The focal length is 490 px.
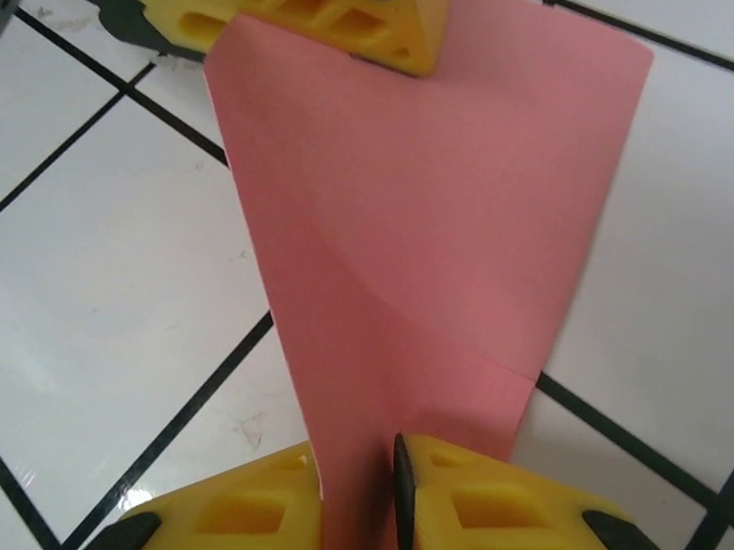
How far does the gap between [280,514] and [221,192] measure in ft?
0.328

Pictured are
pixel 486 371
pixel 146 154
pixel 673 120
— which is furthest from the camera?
pixel 146 154

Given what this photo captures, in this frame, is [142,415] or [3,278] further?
[3,278]

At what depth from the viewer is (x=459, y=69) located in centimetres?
14.1

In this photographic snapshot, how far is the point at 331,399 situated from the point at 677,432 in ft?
0.234

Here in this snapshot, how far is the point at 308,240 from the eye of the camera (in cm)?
11.7

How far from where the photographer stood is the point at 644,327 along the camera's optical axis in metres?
0.110

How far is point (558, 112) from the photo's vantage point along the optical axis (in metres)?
0.134

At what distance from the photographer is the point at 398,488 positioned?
81 mm

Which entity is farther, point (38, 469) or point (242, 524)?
point (38, 469)

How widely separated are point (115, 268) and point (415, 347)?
0.293ft

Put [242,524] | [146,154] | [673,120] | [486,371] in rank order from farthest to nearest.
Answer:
[146,154]
[673,120]
[486,371]
[242,524]

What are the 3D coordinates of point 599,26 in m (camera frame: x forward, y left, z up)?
(0.144, -0.067, 0.072)

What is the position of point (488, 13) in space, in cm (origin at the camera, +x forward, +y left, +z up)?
(15.1, -3.7, 8.0)

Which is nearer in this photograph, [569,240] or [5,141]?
[569,240]

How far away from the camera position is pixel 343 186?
0.410 ft

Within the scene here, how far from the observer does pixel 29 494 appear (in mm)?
118

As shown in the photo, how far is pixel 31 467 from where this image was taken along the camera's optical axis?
0.395ft

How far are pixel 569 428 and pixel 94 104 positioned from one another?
0.176m

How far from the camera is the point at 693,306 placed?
0.110 metres

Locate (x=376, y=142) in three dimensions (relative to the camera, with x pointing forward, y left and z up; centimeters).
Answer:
(12.8, -0.2, 3.4)

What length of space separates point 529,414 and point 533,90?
88 mm

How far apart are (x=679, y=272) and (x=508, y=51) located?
3.05 inches
